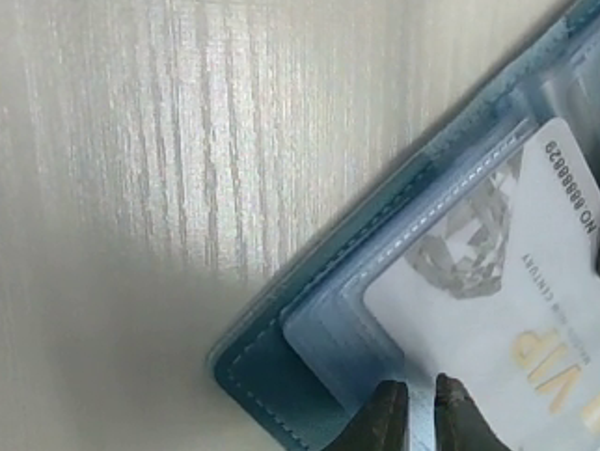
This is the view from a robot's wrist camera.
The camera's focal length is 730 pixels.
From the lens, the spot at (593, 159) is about 15.7 centimetres away.
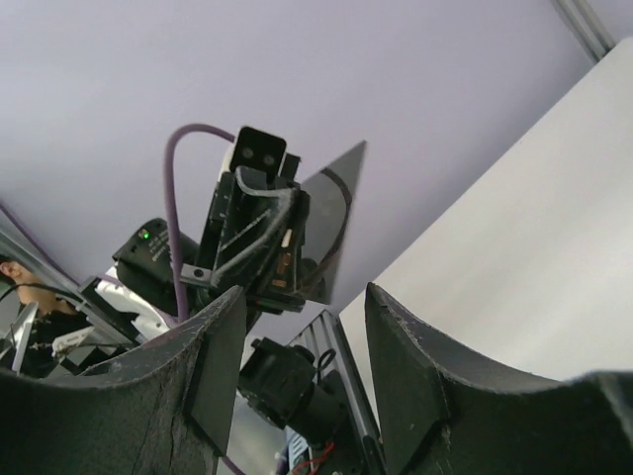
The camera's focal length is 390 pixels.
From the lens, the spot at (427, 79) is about 72.2 centimetres away.
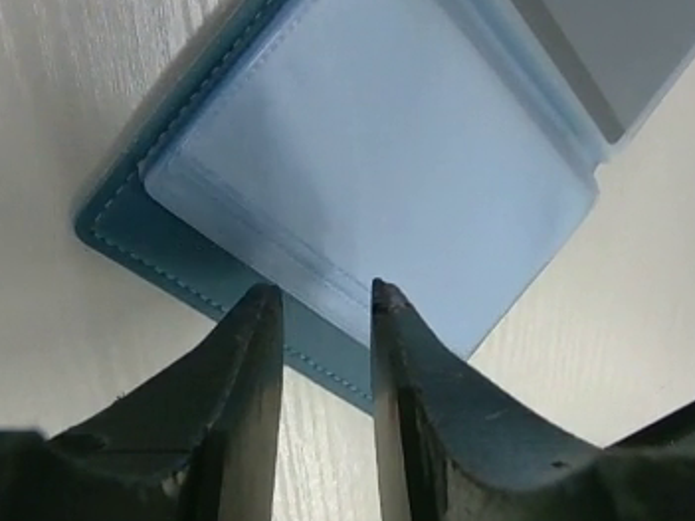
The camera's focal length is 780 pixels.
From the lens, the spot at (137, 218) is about 14.1 centimetres away.
